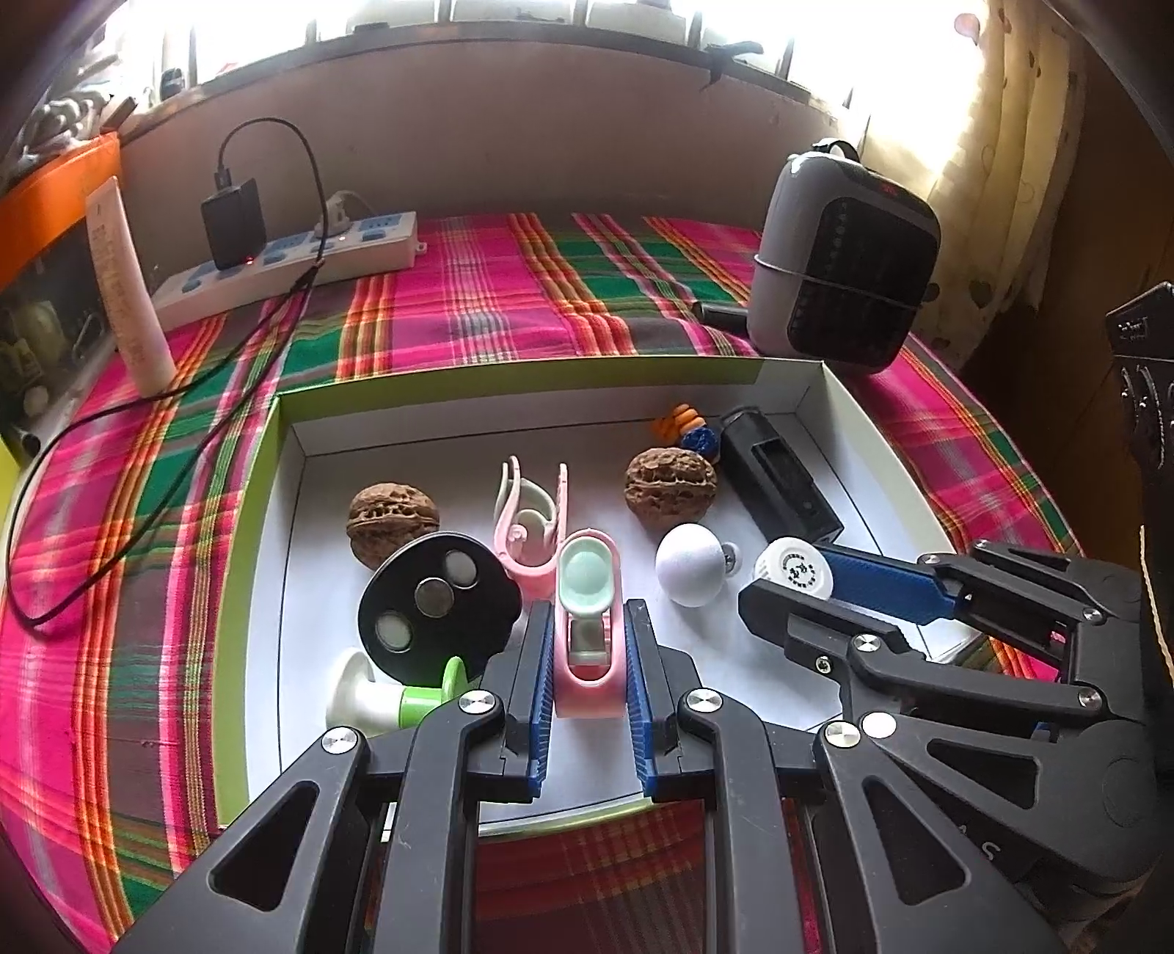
Question: Suppose the picture is drawn on a screen starting at its bottom row. Which shows up first, the white knob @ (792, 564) or the white power strip?
Answer: The white knob

Question: Suppose a tracker confused the two and placed the white knob at the pink clip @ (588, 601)'s location. In the image, is its error toward the left or right?
Answer: Left

Question: In the camera image, the white knob is absent from which side of the white power strip: left or right?
Answer: Left

Question: Was the camera aimed too far left to have the white power strip centred?
Answer: No

Question: Suppose both were swapped for identical balls at the same spots. Which ball would appear larger, the pink clip or the white power strip?
Answer: The pink clip

Question: Moving straight at a fixed speed, which of the pink clip or the white power strip would take the camera more seconds to touch?
Answer: The white power strip

